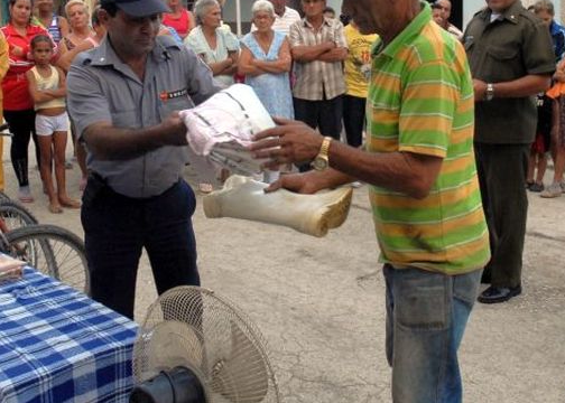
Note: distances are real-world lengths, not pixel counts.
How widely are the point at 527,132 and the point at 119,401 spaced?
10.1ft

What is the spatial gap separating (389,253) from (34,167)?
7783 millimetres

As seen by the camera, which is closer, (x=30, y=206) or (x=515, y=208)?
(x=515, y=208)

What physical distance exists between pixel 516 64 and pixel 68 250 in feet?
9.22

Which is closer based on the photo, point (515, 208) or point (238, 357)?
point (238, 357)

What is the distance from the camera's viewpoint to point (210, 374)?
7.15ft

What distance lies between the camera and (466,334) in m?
4.45

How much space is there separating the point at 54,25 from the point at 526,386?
22.0ft

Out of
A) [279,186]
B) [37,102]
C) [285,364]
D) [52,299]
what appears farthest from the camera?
[37,102]

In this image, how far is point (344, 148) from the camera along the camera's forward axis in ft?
7.24

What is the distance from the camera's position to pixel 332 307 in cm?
487

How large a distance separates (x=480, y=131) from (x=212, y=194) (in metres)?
2.60

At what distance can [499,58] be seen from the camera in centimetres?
464

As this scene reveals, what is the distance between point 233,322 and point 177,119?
0.74m

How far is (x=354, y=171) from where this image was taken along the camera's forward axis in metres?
2.21

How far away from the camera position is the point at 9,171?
936 centimetres

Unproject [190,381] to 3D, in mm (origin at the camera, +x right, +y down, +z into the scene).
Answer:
(-249, 484, 2166)

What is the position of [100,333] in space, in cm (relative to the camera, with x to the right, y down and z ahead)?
(-61, 44, 267)

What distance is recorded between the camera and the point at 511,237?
190 inches

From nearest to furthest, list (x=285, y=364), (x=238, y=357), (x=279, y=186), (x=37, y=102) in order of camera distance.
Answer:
(x=238, y=357) < (x=279, y=186) < (x=285, y=364) < (x=37, y=102)

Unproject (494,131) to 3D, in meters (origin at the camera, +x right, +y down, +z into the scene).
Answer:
(1.24, -0.41, 4.72)

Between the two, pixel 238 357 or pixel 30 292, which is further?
pixel 30 292

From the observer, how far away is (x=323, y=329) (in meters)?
4.54
